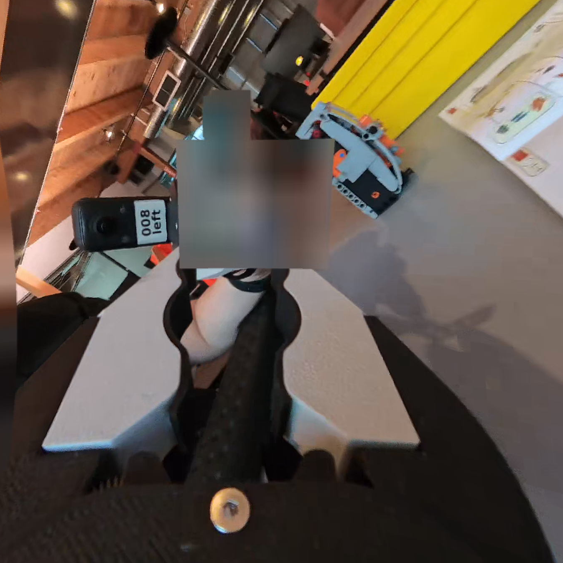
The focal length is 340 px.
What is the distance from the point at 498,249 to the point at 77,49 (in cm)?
368.4

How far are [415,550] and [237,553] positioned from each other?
0.080 feet

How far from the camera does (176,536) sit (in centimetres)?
4.6

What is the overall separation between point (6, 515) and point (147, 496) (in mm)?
23

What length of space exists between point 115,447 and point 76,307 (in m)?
0.474

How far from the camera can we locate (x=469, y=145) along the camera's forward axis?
0.317 metres

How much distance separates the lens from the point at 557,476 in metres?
0.134

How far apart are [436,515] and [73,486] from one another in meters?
0.059

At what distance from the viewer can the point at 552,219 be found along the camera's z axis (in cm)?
20.3

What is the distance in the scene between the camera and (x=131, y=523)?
47mm

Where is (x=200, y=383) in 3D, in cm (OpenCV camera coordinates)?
(-13.3, 15.8, 51.6)

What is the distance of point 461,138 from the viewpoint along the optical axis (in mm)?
335

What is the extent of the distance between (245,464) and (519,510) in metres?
0.227

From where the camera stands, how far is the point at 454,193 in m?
0.291

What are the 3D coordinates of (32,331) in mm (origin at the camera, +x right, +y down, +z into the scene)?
(-322, 63, 389)

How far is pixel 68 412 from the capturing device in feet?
0.208

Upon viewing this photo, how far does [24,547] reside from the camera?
0.139 ft

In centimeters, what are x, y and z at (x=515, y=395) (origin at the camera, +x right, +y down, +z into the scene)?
(9.7, 4.8, 16.1)
